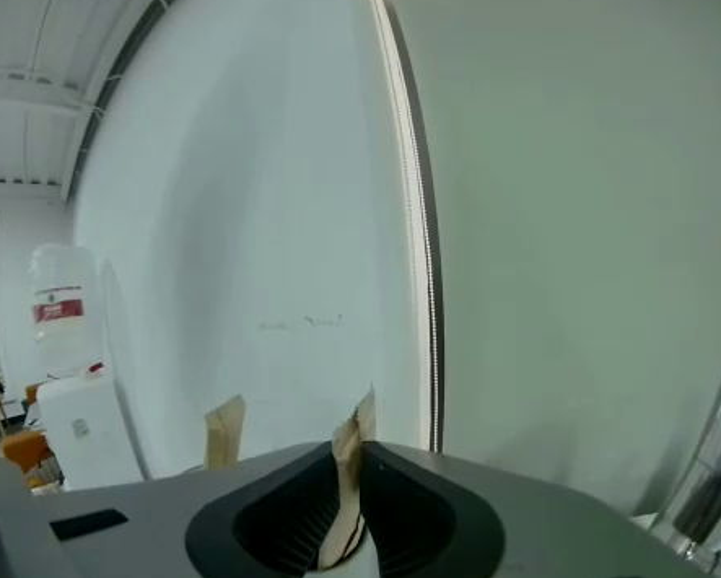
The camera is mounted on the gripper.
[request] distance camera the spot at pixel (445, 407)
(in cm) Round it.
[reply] roughly 31 centimeters
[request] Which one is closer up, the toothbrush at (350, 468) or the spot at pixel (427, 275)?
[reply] the toothbrush at (350, 468)
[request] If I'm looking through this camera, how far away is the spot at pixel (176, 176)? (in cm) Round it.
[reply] roughly 37 centimeters
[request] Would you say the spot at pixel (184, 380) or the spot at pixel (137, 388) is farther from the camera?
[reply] the spot at pixel (137, 388)
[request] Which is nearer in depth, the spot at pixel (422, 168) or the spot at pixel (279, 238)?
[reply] the spot at pixel (279, 238)
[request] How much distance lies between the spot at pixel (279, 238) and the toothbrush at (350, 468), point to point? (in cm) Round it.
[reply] roughly 22 centimeters
